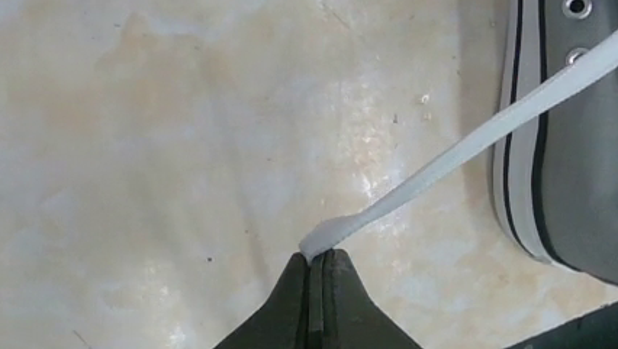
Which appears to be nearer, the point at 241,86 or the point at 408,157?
the point at 241,86

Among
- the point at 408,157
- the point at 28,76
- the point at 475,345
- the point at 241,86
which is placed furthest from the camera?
the point at 475,345

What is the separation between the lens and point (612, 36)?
0.168 metres

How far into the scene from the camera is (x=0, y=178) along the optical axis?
0.193m

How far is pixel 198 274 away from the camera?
21.7cm

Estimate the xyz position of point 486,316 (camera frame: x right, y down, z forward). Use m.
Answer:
(0.074, 0.059, 0.258)

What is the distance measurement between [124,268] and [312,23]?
104 mm

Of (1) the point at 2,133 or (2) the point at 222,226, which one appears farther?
(2) the point at 222,226

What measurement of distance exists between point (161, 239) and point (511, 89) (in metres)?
0.137

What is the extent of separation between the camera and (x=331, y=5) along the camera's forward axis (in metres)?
0.215

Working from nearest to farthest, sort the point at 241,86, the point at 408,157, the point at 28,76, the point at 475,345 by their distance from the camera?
the point at 28,76 → the point at 241,86 → the point at 408,157 → the point at 475,345

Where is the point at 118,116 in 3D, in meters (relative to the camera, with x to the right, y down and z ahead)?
(-0.060, -0.018, 0.200)

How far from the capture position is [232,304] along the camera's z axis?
0.223 meters

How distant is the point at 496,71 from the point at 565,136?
0.043 m

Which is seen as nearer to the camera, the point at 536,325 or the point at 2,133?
the point at 2,133

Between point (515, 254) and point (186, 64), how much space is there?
5.99 inches

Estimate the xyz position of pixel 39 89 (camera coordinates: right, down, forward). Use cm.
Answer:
(-8.2, -2.6, 19.2)

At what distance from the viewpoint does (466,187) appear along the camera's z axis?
0.244 metres

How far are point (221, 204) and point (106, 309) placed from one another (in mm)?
51

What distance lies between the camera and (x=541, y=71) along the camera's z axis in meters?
0.215

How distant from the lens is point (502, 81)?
0.240m

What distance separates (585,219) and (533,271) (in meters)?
0.059

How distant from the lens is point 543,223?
224mm
